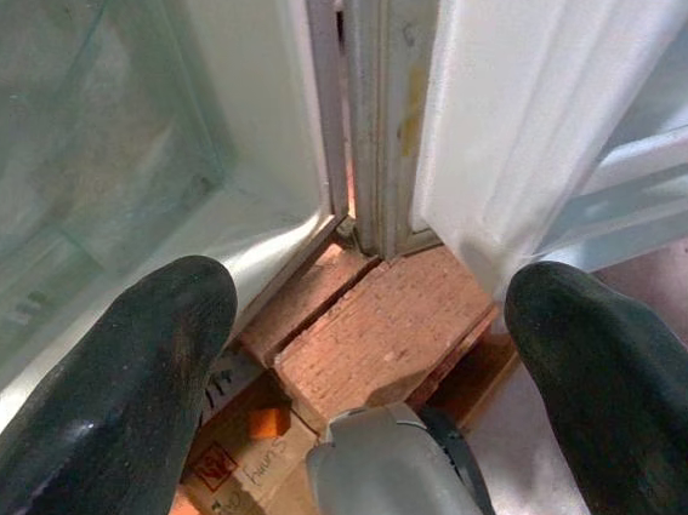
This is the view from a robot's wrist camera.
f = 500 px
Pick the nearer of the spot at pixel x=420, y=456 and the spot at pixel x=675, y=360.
the spot at pixel x=675, y=360

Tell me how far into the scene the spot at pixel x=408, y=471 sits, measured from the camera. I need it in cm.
22.3 cm

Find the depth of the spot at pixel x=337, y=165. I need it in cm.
32.3 cm

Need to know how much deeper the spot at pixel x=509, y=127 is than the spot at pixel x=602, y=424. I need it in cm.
13.5 cm

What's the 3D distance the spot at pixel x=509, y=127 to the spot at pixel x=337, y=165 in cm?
13.7 cm

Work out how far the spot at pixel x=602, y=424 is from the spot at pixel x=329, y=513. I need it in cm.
19.2 cm

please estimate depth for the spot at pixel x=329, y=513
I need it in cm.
23.2 cm

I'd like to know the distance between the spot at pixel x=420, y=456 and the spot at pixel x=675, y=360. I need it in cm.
18.4 cm

